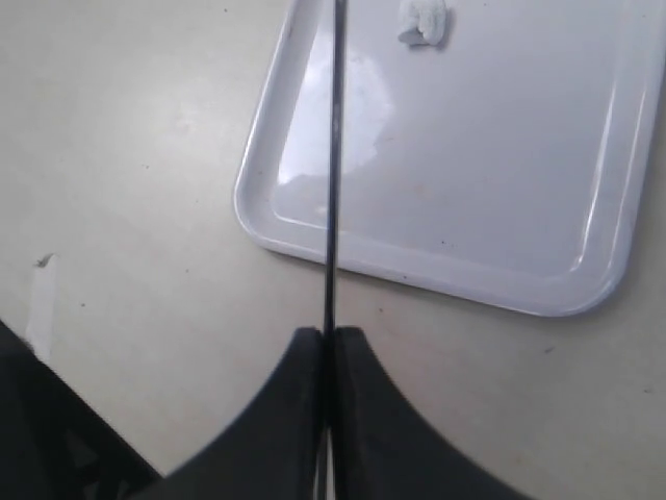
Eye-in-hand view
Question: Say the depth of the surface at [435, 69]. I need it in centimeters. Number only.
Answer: 26

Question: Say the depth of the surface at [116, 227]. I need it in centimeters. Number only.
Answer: 31

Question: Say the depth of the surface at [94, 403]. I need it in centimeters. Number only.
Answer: 29

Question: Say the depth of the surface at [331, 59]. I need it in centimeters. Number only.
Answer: 29

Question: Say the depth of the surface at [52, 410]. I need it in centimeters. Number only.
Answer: 30

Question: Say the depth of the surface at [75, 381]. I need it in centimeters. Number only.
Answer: 30

